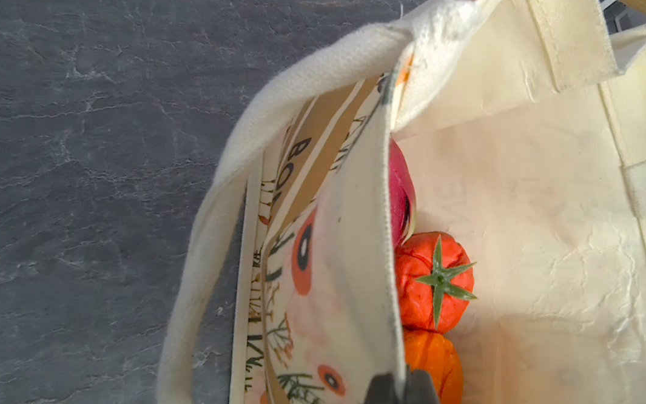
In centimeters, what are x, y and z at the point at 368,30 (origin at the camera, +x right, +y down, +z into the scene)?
(1.3, -4.6, 11.4)

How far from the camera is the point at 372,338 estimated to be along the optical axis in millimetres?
97

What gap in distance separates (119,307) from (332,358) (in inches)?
10.69

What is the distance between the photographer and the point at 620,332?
0.261 meters

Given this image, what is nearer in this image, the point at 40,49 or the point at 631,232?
the point at 631,232

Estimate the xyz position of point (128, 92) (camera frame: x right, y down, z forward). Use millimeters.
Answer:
(-168, -92, 387)

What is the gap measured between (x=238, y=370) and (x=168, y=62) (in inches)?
10.48

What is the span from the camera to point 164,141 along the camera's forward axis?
385 millimetres

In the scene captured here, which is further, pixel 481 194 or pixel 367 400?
pixel 481 194

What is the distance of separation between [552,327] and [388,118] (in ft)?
0.888

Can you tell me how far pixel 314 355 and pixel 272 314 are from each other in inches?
1.42

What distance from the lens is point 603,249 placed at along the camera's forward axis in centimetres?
26.9

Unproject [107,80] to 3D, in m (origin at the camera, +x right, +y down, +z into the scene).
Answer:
(-0.184, -0.101, 0.384)

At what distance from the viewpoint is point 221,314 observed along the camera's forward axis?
0.358m

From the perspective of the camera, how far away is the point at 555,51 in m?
0.175

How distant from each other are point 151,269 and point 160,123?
0.394ft

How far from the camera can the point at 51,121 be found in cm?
36.3

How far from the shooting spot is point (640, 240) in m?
0.250

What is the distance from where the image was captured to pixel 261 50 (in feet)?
1.440

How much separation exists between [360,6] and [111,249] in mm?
368

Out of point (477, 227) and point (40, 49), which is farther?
point (40, 49)

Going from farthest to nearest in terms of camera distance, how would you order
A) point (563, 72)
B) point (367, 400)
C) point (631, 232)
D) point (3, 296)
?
point (3, 296) > point (631, 232) > point (563, 72) > point (367, 400)

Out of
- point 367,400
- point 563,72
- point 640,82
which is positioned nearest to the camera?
point 367,400
